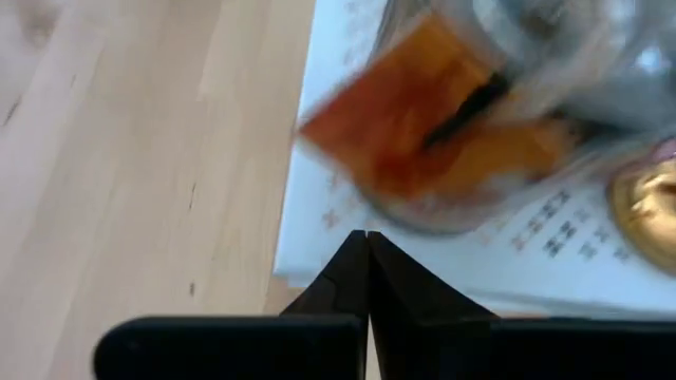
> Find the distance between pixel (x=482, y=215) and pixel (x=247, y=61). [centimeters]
27.8 cm.
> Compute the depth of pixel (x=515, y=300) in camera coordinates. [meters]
0.134 m.
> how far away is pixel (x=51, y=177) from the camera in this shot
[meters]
0.275 m.
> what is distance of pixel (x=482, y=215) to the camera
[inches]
5.6 in.
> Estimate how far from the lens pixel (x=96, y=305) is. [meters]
0.250 m.
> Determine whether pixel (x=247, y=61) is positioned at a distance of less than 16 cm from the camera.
No.
